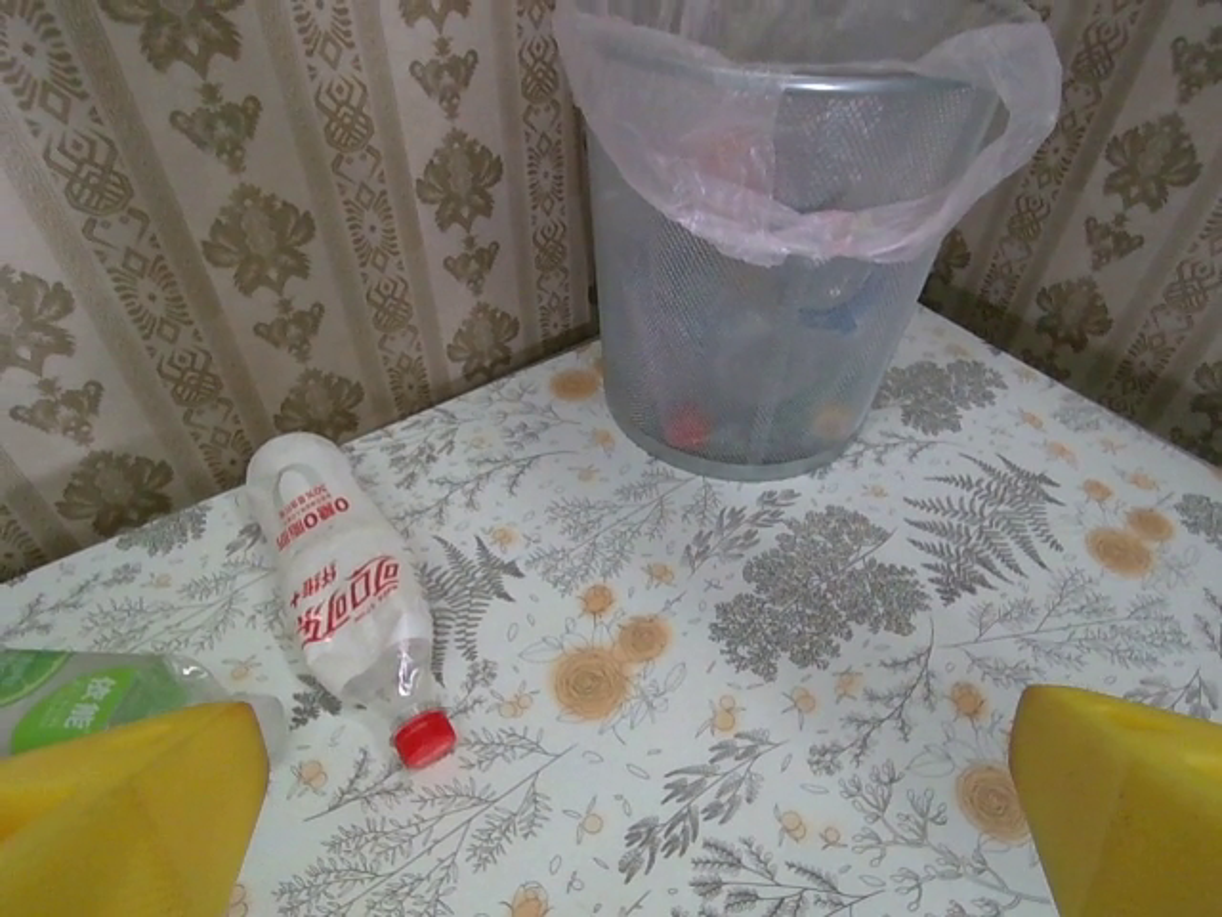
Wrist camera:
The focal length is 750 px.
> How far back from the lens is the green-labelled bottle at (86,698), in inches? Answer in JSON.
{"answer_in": 14}
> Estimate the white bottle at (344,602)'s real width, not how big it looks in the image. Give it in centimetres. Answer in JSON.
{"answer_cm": 7}
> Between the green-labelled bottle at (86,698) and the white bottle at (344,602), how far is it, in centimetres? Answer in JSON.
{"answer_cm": 12}
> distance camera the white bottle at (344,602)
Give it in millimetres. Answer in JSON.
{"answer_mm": 411}
